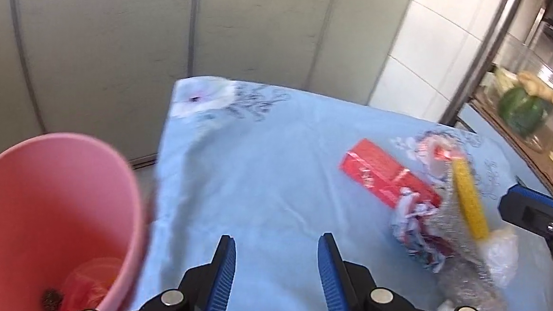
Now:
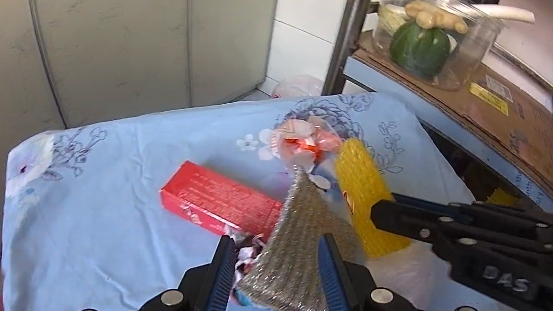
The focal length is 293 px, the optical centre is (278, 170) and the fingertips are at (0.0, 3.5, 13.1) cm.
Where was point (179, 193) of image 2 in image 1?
[363, 158]
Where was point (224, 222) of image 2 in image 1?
[396, 188]
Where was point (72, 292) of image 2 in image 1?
[249, 211]
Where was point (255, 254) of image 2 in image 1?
[428, 209]
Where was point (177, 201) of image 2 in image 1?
[359, 164]
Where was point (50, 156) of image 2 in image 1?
[232, 97]
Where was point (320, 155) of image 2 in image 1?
[450, 168]
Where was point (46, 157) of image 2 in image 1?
[227, 96]
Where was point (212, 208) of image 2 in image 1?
[388, 177]
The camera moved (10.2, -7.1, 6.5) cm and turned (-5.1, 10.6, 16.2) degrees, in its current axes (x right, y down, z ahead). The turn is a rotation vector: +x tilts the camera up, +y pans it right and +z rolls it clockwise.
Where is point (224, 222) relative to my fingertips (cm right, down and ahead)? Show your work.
Match in image 1: (396, 188)
Lens distortion: too large to triangulate
Estimated depth ≈ 21.9 cm
Right of the camera ≈ -4.2 cm
Down from the camera ≈ 4.0 cm
Offset = (right, down, depth) - fingertips = (-4.2, 4.0, 21.9) - (0.0, 3.5, 13.1) = (-4.2, 0.5, 8.8) cm
Is that point where the fingertips would close? no
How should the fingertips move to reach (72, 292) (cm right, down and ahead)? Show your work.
Match in image 1: (249, 211)
Lens distortion: too large to triangulate
Estimated depth ≈ 17.3 cm
Right of the camera ≈ -16.3 cm
Down from the camera ≈ 9.7 cm
Offset = (right, down, depth) - fingertips = (-16.3, 9.7, 17.3) - (0.0, 3.5, 13.1) = (-16.3, 6.2, 4.2) cm
Is that point where the fingertips would close? no
